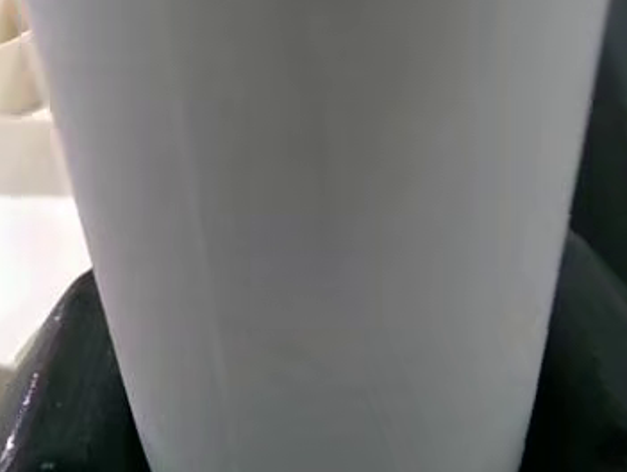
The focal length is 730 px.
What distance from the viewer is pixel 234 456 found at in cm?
5.5

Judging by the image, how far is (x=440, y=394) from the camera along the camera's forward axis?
0.05 metres

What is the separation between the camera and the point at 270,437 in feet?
0.17

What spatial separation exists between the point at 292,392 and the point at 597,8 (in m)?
0.03

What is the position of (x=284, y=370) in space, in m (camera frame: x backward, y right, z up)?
(-0.051, -0.002, -0.009)

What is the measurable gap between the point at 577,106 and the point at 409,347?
0.02 m

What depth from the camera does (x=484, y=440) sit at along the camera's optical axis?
58mm

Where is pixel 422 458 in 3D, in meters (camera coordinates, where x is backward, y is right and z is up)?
(-0.056, 0.008, -0.016)

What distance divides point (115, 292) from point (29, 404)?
1.5cm

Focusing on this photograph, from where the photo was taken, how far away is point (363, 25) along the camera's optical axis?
1.63 inches

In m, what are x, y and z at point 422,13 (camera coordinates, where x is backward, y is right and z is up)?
(-0.042, 0.006, 0.013)

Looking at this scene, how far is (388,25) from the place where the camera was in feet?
0.14

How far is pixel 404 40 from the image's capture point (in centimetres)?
4.3

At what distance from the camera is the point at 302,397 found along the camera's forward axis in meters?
0.05

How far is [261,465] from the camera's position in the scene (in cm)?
5.5
